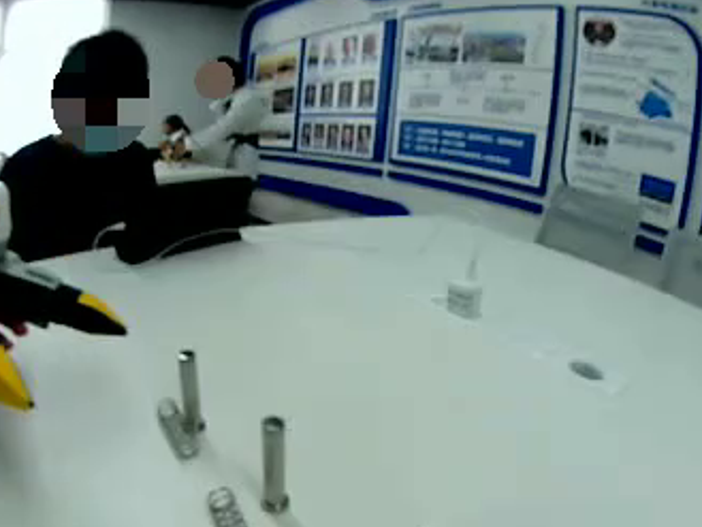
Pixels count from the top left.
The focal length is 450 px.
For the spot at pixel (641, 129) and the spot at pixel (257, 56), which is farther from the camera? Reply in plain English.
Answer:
The spot at pixel (257, 56) is further.
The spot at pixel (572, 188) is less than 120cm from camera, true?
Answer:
nope
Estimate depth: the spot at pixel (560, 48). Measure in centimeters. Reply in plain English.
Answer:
The depth is 200cm.
